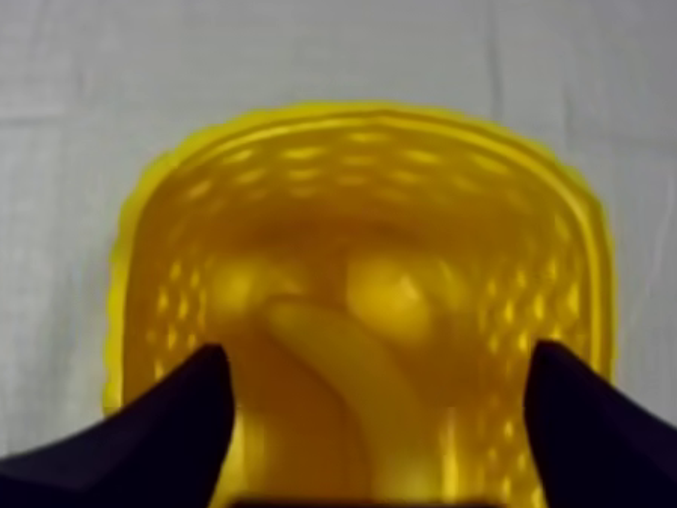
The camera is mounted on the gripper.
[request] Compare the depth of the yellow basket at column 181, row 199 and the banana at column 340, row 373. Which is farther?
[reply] Between the yellow basket at column 181, row 199 and the banana at column 340, row 373, the one lying at greater depth is the banana.
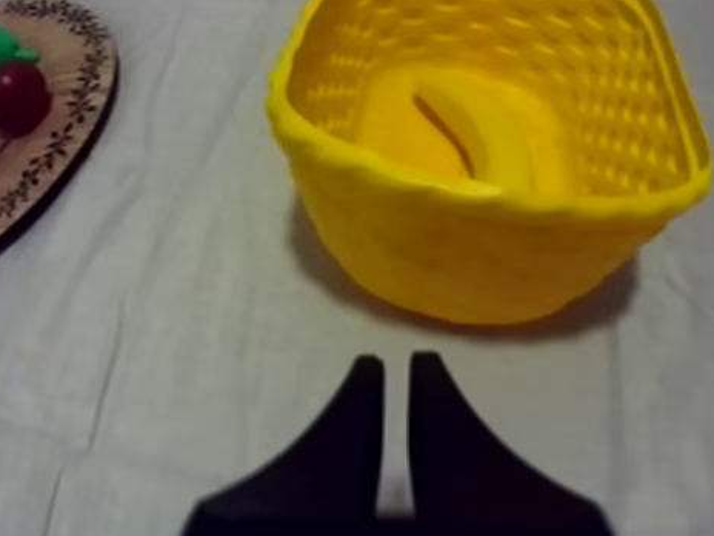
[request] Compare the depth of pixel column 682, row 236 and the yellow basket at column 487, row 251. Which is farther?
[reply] Between pixel column 682, row 236 and the yellow basket at column 487, row 251, the one lying at greater depth is pixel column 682, row 236.
